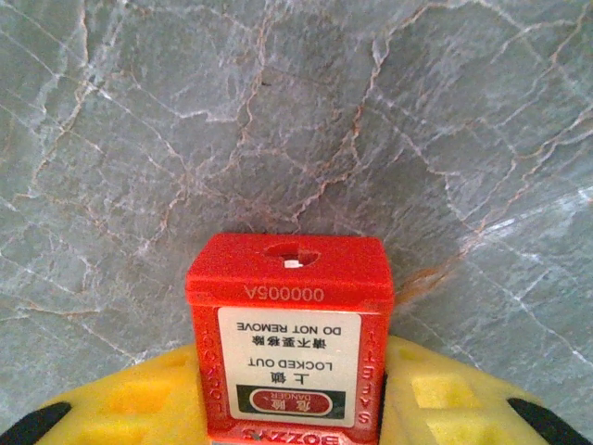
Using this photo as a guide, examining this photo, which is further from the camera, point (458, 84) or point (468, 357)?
point (468, 357)

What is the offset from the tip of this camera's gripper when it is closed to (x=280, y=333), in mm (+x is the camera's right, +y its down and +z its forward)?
(-3, -14, -24)

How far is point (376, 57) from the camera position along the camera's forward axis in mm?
67

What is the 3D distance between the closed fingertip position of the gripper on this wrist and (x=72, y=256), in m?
0.065

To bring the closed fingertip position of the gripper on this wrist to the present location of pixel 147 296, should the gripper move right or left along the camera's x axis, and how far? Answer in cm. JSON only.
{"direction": "left", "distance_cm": 4.0}

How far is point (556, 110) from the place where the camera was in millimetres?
66

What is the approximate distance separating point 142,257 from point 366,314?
0.192 feet

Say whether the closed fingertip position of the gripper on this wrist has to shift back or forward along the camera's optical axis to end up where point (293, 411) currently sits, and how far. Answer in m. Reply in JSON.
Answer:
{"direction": "back", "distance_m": 0.017}

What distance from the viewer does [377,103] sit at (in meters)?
0.070

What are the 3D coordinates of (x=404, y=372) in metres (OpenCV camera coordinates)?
(0.022, 0.029, 0.071)

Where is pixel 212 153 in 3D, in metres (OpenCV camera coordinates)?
(-0.017, -0.015, 0.079)

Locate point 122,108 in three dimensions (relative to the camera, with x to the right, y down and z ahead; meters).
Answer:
(-0.036, -0.025, 0.078)

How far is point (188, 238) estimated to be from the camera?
0.088 meters

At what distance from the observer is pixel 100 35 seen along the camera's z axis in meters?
0.073

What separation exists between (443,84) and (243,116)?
39 mm

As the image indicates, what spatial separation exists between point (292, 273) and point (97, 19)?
6.3 centimetres

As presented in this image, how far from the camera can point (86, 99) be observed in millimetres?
78

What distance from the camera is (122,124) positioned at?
0.260 feet

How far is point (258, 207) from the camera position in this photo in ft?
0.270

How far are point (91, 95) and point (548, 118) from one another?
0.092 meters

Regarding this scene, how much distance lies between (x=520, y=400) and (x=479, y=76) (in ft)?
0.187

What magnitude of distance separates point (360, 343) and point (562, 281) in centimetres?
4.8

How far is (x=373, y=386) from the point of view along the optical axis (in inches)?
2.82

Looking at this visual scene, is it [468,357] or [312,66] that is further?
[468,357]
